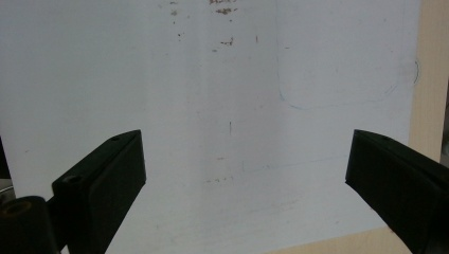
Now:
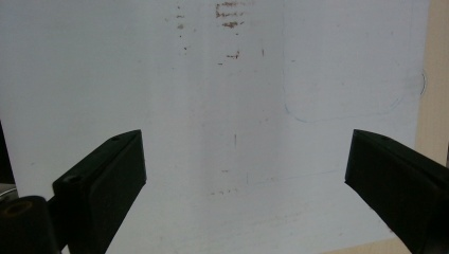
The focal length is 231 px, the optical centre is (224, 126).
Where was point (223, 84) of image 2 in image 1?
[218, 70]
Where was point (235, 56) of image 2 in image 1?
[229, 43]
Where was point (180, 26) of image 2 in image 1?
[174, 13]
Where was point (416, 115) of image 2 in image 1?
[410, 103]
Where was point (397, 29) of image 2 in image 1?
[390, 16]
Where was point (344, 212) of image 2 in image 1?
[340, 200]
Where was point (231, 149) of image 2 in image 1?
[226, 137]
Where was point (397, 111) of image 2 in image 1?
[391, 99]
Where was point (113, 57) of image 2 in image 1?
[107, 43]
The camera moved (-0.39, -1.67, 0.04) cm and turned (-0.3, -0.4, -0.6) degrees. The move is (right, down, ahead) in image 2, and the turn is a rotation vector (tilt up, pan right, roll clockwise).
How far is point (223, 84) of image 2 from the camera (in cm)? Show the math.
In image 1: (218, 70)
Lens distortion: small
Corrected for the turn = (218, 70) rotated by (0.3, 0.4, 0.6) degrees = (220, 69)
Shift in y = 69 - 84 = -15 px
Pixels from centre = 69 - 126 = -57 px
Depth = (focal length * move down - pixels from centre * move ahead) / shift = (231 * (-1.67) - (-57) * 0.04) / (-15) = (-385.77 - (-2.28)) / (-15) = -383.49 / (-15) = 25.6 cm
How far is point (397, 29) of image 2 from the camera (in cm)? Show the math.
In image 1: (390, 16)
Lens distortion: small
Corrected for the turn = (390, 16) rotated by (0.3, 0.4, 0.6) degrees = (394, 16)
Shift in y = 16 - 29 = -13 px
Pixels from centre = 16 - 126 = -110 px
Depth = (focal length * move down - pixels from centre * move ahead) / shift = (231 * (-1.67) - (-110) * 0.04) / (-13) = (-385.77 - (-4.4)) / (-13) = -381.37 / (-13) = 29.3 cm
